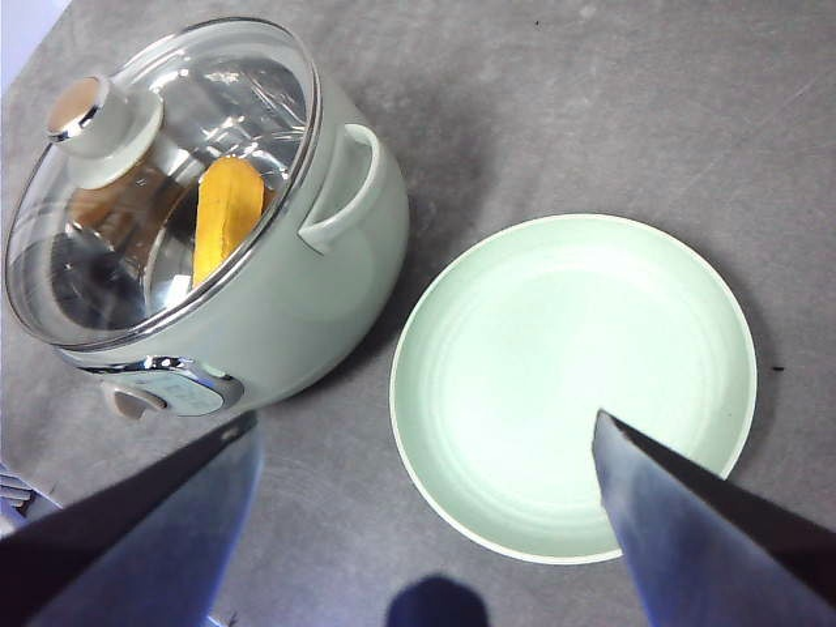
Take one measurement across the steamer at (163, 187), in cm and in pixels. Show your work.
True size ≈ 21.8 cm
Opposite edges: (75, 82), (323, 376)
Apparent size = √((323 - 75)² + (376 - 82)²) = 385 px
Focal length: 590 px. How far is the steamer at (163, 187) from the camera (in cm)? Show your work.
Depth = focal length · true size / apparent size = 590 · 21.8 / 385 = 33.4 cm
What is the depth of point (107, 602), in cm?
7.8
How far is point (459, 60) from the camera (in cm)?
49.7
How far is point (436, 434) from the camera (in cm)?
35.9
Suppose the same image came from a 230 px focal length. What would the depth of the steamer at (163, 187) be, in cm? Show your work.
Depth = focal length · true size / apparent size = 230 · 21.8 / 385 = 13.0 cm
